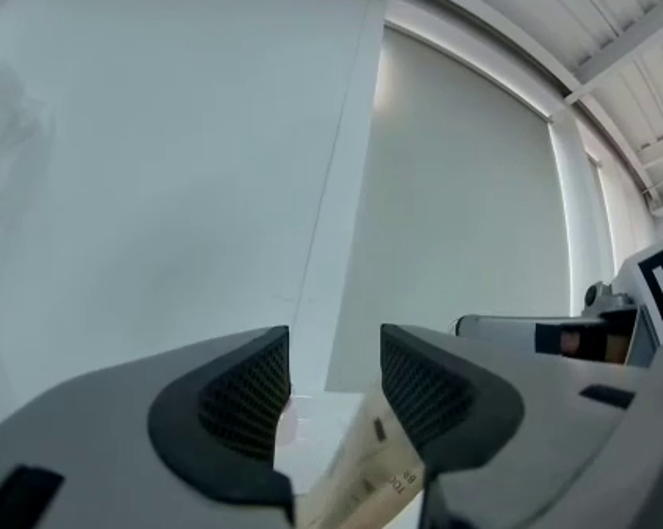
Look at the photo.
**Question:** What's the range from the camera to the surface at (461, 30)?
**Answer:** About 88.7 cm.

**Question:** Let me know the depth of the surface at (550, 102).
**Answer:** About 114.6 cm.

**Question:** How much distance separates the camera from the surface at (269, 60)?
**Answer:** About 58.4 cm.

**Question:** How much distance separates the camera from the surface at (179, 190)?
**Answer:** About 49.7 cm.

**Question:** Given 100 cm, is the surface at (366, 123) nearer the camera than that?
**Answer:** Yes.

